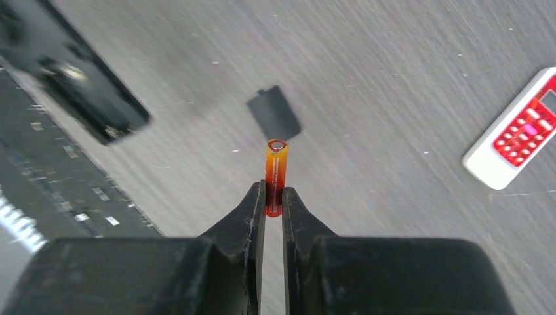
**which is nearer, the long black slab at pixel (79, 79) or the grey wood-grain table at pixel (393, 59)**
the long black slab

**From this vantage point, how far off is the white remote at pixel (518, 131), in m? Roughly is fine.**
0.30 m

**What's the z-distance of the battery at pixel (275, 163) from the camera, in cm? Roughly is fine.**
13 cm

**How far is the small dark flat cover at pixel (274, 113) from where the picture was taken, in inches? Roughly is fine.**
12 in

